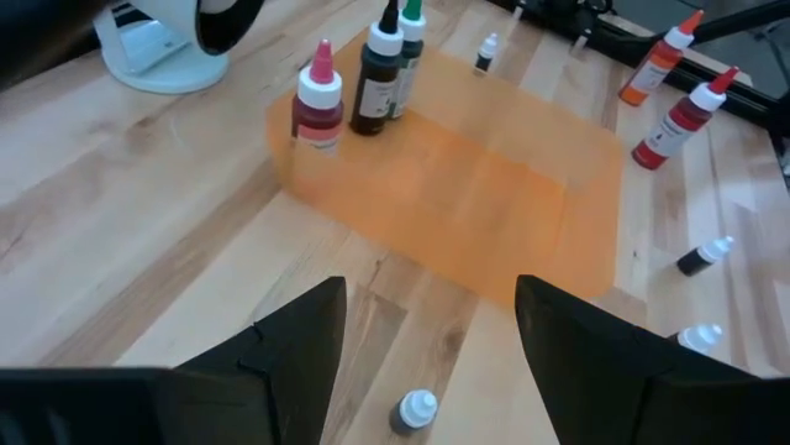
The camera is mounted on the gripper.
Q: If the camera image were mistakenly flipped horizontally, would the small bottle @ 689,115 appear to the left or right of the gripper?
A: Left
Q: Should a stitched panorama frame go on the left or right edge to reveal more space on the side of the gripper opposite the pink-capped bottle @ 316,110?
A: Right
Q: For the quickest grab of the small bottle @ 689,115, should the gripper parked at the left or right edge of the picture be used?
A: Right
